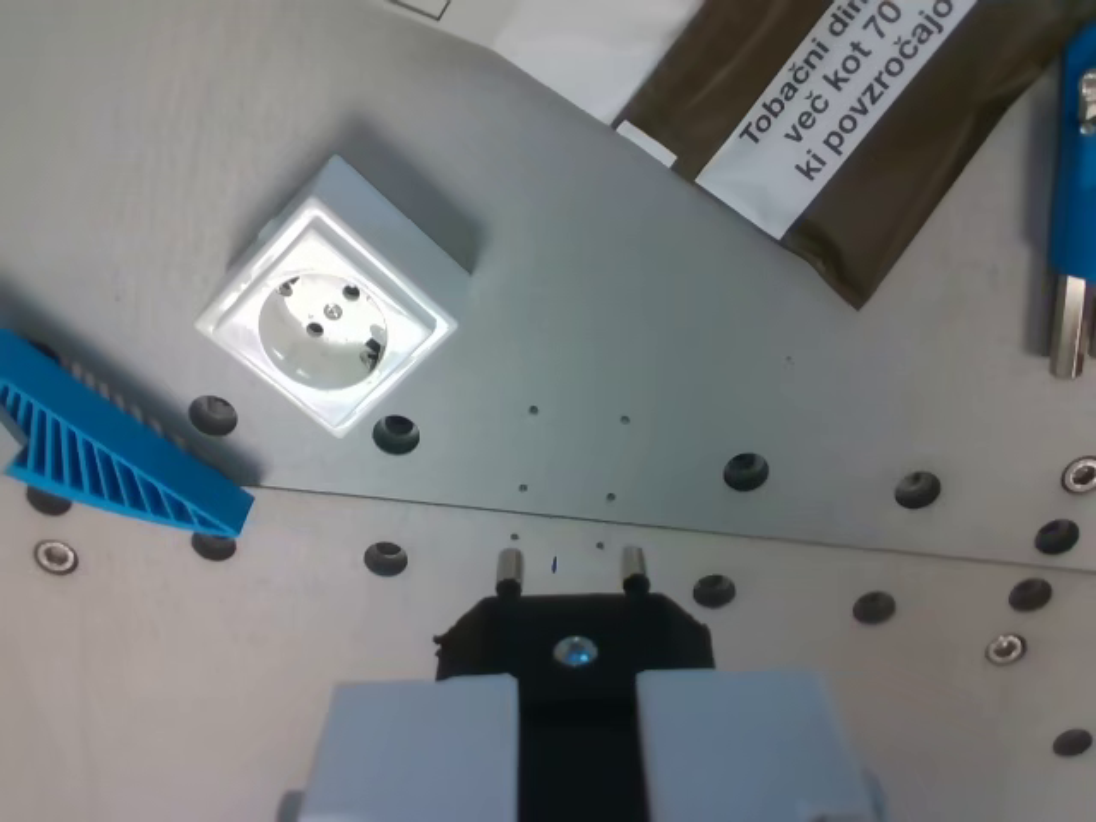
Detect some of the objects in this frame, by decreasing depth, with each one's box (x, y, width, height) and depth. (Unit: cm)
- blue tool: [0, 329, 253, 209], 36.9 cm
- white power socket: [197, 156, 272, 281], 34.4 cm
- brown tobacco pouch: [615, 0, 481, 308], 33.6 cm

